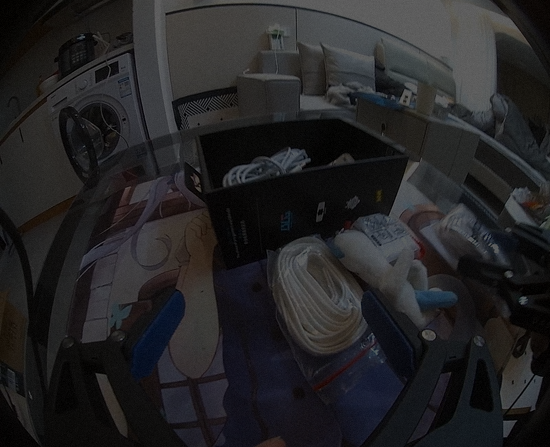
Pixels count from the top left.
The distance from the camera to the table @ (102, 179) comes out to 0.316 metres.
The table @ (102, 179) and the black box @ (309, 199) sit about 0.417 metres from each other.
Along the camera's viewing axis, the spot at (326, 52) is 1.075 metres out.
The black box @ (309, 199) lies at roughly 0.147 metres from the camera.
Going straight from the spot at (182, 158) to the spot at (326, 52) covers 1.451 metres.
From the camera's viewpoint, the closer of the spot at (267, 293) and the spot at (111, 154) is the spot at (267, 293).
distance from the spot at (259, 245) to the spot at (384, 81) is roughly 1.898 metres
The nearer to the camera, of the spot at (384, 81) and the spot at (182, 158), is the spot at (182, 158).
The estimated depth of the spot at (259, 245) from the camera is 0.159 metres.
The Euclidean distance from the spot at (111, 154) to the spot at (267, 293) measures 1.291 metres.
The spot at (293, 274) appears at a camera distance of 0.136 metres.
